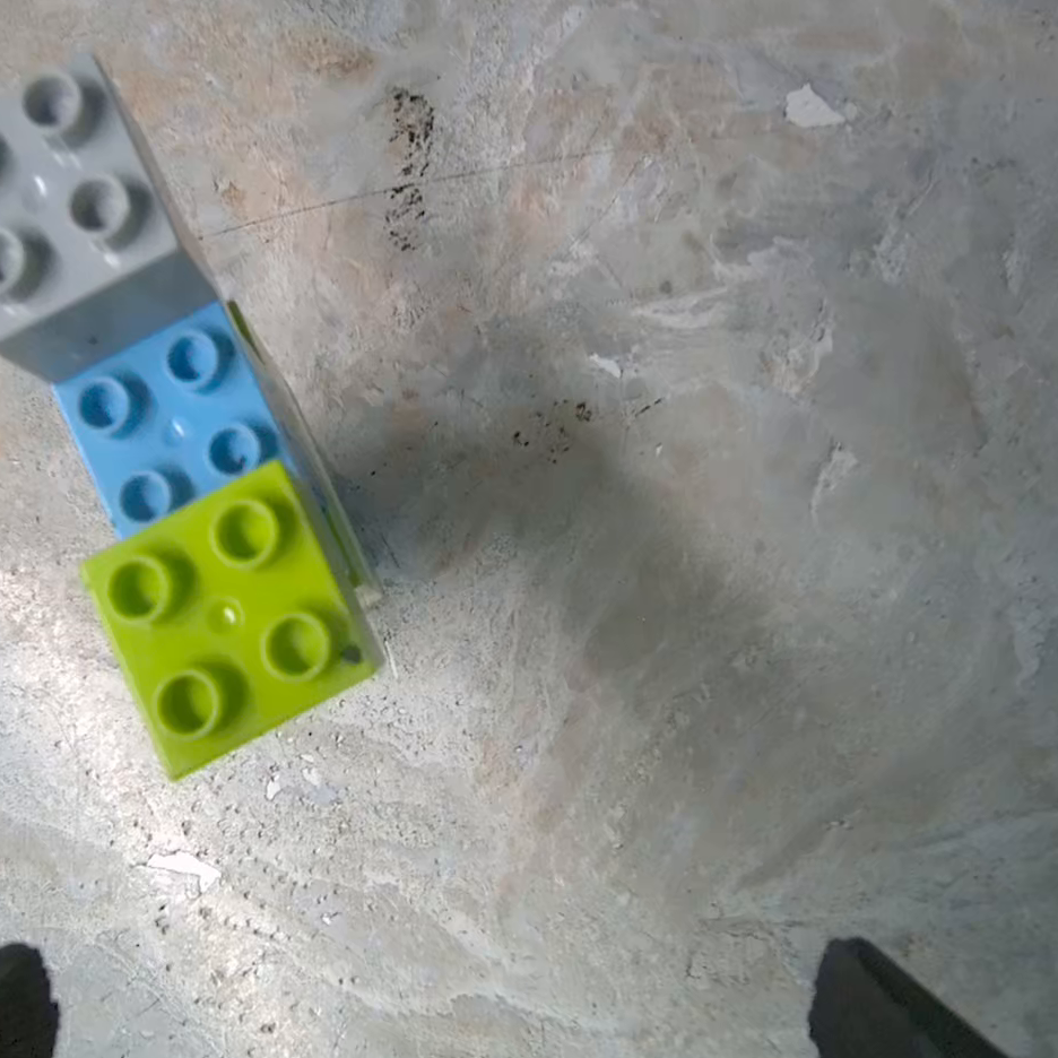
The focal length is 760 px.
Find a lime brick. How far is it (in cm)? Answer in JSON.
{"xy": [239, 632], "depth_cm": 10.5}
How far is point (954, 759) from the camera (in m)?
0.24
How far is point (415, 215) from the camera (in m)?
0.27
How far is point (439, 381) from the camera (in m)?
0.26
